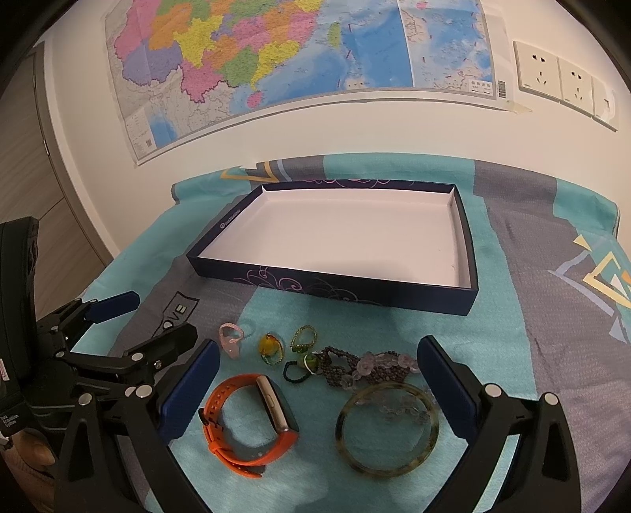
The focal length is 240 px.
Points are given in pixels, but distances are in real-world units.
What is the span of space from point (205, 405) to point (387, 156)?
1.332 feet

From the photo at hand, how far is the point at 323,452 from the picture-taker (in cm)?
11.9

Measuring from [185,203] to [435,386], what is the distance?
60.6cm

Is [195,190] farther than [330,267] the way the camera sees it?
Yes

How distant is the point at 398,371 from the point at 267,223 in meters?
0.259

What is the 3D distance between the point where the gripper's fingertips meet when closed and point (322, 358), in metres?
0.041

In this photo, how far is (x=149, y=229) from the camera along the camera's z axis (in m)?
0.445

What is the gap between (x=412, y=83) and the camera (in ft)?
0.850

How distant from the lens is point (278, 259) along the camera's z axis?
0.265 meters

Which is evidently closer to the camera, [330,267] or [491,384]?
[491,384]

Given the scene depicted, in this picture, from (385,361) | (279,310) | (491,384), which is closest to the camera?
(491,384)

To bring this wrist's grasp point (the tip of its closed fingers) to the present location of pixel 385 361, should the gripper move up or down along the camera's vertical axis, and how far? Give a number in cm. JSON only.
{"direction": "down", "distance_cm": 2.4}

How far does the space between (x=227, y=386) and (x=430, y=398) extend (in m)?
0.141

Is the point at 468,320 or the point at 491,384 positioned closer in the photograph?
the point at 491,384

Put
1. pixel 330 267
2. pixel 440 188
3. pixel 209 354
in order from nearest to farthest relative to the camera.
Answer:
pixel 209 354, pixel 330 267, pixel 440 188

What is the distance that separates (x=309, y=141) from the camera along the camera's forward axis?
38.6 cm

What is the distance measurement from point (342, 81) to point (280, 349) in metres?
0.385

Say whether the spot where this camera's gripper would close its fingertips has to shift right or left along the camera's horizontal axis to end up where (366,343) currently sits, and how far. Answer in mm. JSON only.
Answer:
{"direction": "right", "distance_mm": 36}

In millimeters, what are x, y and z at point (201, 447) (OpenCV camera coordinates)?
(-84, 126, 126)

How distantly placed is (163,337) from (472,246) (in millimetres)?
243

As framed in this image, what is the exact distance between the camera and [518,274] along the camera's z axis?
17.8cm

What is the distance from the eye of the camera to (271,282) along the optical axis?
0.226 m

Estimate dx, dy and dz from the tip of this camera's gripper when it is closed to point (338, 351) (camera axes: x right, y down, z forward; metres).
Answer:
(0.015, 0.020, 0.036)

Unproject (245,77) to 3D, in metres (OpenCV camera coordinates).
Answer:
(-0.131, -0.358, 0.323)

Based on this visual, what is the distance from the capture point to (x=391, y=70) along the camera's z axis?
25.5cm

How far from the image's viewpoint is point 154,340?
0.366 ft

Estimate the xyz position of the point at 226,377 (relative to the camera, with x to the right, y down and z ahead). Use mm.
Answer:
(-72, 83, 171)
